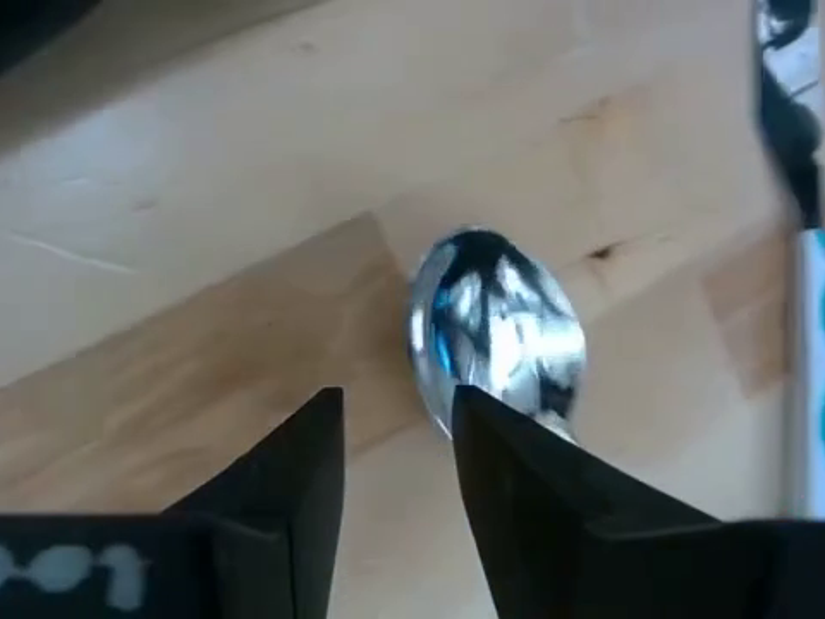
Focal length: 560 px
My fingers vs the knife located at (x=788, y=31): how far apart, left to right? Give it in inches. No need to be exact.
I'd say 4 inches to the right.

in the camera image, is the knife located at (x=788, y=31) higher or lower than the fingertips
The knife located at (x=788, y=31) is higher in the camera image.

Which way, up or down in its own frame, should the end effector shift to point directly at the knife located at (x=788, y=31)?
It's up in the gripper's frame.

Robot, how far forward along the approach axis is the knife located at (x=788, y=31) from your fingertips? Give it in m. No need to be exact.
About 0.07 metres, forward only.

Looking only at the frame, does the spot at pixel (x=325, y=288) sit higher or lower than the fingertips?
In the frame, the spot at pixel (x=325, y=288) appears higher than the fingertips.

